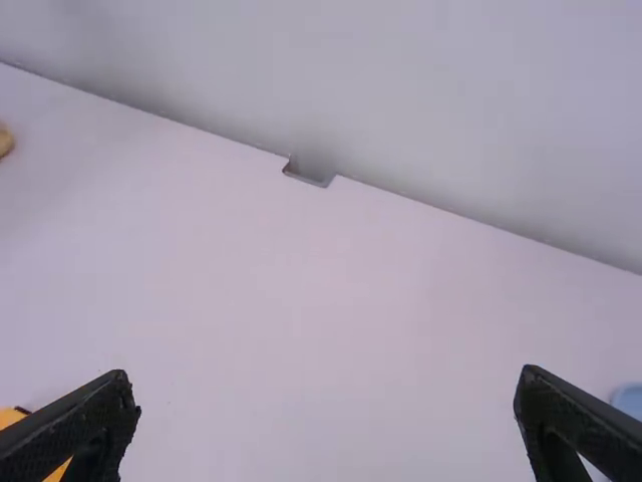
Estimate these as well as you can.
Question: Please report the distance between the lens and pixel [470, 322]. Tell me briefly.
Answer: The depth of pixel [470, 322] is 37.7 cm.

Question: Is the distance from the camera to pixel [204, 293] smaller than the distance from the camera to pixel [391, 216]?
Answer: yes

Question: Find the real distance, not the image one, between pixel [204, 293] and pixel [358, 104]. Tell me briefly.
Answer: The estimated distance from pixel [358, 104] to pixel [204, 293] is 26.8 cm.

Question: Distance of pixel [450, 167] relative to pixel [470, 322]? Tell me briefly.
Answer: A straight line from pixel [470, 322] to pixel [450, 167] would be 18.2 cm long.

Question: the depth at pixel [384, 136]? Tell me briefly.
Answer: In camera coordinates, pixel [384, 136] has a depth of 46.2 cm.

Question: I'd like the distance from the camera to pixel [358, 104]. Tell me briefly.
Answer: Pixel [358, 104] appears at a camera distance of 44.8 cm.

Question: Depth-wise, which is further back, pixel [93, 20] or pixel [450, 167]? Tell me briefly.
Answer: Between pixel [93, 20] and pixel [450, 167], the greater distance from the camera belongs to pixel [93, 20].

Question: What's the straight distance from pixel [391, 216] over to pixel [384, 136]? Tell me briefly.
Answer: As the crow flies, pixel [391, 216] to pixel [384, 136] is 9.5 cm.

